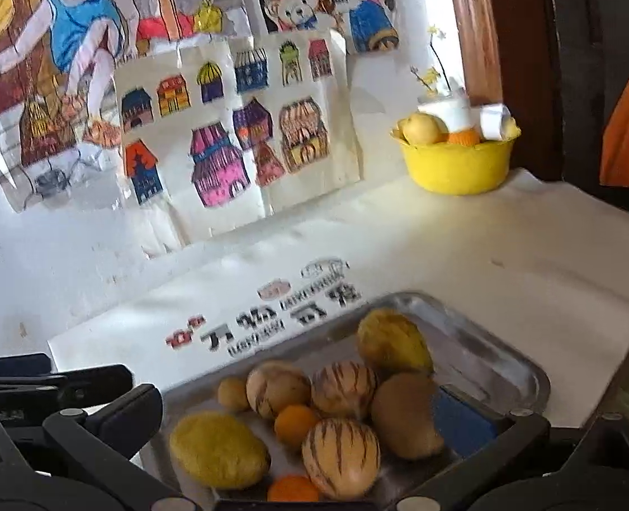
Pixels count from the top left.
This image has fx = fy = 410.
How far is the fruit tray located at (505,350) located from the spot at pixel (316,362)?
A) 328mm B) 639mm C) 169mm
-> C
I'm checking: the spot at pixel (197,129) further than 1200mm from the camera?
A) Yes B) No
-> B
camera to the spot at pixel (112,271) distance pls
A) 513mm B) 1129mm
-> A
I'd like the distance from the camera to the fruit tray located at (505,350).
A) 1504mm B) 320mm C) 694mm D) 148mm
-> B
